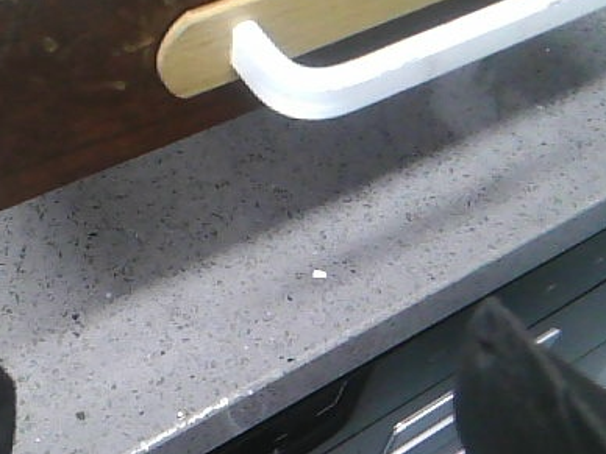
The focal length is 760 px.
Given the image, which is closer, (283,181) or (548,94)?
(283,181)

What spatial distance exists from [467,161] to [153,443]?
19.6 cm

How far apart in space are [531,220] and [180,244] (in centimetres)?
15.8

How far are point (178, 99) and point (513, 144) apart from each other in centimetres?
22.5

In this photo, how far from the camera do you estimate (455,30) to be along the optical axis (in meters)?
0.19

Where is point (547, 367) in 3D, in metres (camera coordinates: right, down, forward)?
(0.028, 0.016, 0.093)

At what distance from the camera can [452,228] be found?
1.147 ft

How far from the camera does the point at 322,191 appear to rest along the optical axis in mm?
355

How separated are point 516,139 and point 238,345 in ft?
0.58

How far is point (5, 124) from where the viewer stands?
0.18m

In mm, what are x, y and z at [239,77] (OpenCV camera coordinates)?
(-17, -40, 203)

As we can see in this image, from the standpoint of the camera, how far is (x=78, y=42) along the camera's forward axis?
17.2cm

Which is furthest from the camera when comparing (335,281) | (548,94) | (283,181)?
(548,94)

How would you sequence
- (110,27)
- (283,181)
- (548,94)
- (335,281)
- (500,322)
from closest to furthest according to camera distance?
(500,322) → (110,27) → (335,281) → (283,181) → (548,94)

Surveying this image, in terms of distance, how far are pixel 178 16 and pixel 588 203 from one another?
0.25 meters

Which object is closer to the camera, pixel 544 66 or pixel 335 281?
pixel 335 281

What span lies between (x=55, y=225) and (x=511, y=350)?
268mm

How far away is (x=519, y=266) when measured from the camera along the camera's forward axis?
1.196 ft

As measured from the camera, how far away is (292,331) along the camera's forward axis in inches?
12.29

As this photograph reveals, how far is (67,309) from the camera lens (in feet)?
1.01

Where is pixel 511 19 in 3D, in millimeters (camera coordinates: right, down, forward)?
(53, -53, 198)

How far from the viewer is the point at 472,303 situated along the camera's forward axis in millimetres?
367

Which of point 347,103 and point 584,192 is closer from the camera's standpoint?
point 347,103
